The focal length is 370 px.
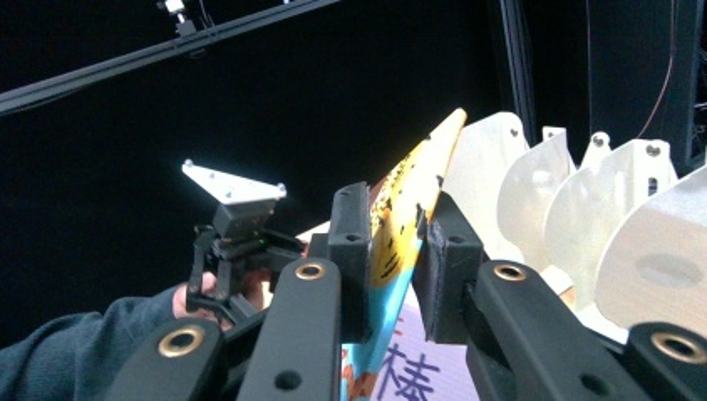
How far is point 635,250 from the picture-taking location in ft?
0.649

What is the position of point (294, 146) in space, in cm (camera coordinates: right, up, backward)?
(-20.7, 18.7, -126.9)

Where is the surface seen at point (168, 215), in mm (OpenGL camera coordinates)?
(-613, -50, -1203)

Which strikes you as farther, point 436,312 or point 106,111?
point 106,111

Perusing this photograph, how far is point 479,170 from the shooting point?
1.280 feet

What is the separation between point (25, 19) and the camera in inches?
38.40

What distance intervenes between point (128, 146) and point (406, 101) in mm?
952

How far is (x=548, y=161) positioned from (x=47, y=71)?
1.293 m

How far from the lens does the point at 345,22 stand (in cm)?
122.6

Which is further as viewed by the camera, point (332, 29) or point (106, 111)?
point (332, 29)

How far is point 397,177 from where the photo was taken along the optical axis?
5.24 inches

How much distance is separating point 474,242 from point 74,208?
135.0 centimetres

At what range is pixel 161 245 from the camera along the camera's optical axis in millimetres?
1223

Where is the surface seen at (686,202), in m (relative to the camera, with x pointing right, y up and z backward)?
(0.181, -0.001, -0.197)

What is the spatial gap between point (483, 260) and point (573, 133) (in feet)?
5.386

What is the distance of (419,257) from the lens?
3.72 inches

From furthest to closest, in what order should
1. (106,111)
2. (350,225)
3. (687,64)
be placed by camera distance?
(687,64), (106,111), (350,225)

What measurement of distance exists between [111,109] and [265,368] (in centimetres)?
127.1

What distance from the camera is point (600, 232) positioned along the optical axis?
29.6 centimetres

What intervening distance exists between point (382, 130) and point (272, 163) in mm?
429

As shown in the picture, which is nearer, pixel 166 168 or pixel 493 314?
pixel 493 314

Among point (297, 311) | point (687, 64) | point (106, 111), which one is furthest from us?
point (687, 64)

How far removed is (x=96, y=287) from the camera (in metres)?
1.191
